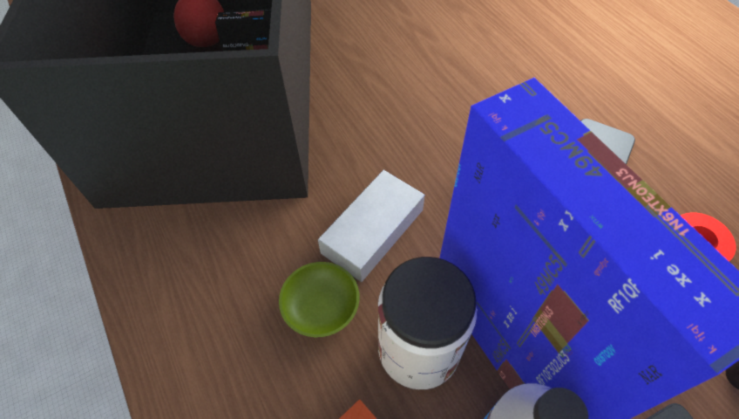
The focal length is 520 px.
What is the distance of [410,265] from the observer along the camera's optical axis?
433 mm

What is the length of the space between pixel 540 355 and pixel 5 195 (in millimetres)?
1792

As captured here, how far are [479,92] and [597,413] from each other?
0.473 m

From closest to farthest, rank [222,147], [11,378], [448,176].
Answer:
[222,147], [448,176], [11,378]

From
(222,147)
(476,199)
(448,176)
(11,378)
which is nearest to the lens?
(476,199)

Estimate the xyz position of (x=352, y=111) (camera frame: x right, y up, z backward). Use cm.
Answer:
(-2.3, 13.5, -71.1)

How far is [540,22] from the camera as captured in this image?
0.805 meters

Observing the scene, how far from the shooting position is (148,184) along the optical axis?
1.954 feet

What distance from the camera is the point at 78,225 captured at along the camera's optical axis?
618mm

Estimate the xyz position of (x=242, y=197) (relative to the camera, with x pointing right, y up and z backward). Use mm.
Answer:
(-154, 14, -627)

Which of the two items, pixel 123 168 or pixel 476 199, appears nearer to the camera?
pixel 476 199

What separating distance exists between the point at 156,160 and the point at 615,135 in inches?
22.08

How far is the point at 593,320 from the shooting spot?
0.322 metres

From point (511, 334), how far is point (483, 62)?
0.453 m

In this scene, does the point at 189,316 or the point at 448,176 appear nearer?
the point at 189,316

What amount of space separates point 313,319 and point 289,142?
0.615 ft

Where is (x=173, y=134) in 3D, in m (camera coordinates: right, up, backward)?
(-0.199, 0.076, -0.527)

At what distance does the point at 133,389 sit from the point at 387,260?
0.954 ft

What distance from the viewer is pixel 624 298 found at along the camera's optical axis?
0.285 meters

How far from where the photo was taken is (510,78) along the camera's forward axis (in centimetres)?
73.9

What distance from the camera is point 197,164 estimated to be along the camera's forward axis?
22.42 inches

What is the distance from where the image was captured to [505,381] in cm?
50.9

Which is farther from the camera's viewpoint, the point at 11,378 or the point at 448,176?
the point at 11,378
